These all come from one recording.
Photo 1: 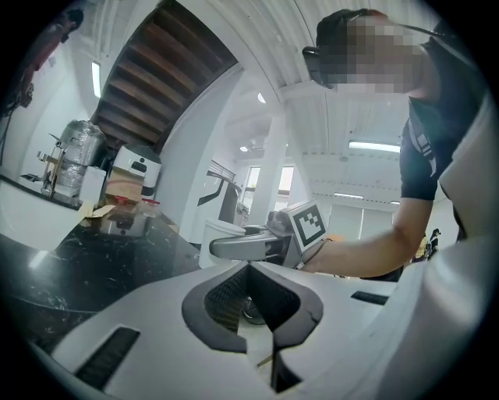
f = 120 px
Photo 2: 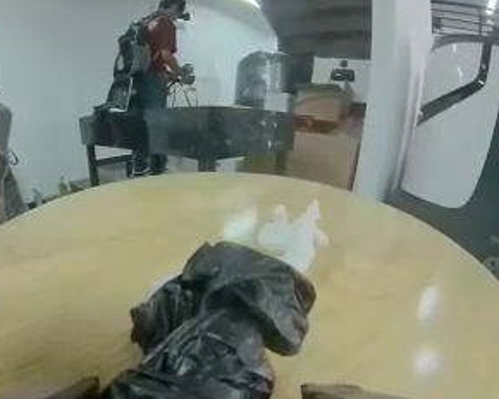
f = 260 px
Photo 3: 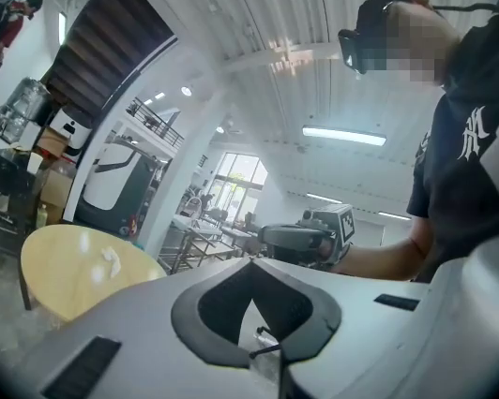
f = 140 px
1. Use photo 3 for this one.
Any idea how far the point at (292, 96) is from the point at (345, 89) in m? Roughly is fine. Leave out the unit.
0.7
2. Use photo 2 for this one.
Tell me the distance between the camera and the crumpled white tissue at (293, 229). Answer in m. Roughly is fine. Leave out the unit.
0.2
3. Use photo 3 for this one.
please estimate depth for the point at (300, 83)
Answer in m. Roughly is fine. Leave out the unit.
1.4
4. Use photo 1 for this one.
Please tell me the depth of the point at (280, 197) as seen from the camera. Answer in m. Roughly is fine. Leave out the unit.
6.5
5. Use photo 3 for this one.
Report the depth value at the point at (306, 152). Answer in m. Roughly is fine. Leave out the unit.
2.3
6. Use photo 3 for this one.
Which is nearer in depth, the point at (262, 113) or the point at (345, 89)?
point at (345, 89)
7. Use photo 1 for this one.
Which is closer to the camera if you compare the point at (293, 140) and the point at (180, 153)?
point at (180, 153)
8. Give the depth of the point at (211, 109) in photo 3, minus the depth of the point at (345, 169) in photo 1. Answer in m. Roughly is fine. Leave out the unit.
-1.2
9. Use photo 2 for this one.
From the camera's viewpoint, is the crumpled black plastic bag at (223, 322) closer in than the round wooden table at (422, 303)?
yes
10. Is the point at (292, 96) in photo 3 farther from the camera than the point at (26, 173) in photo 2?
no
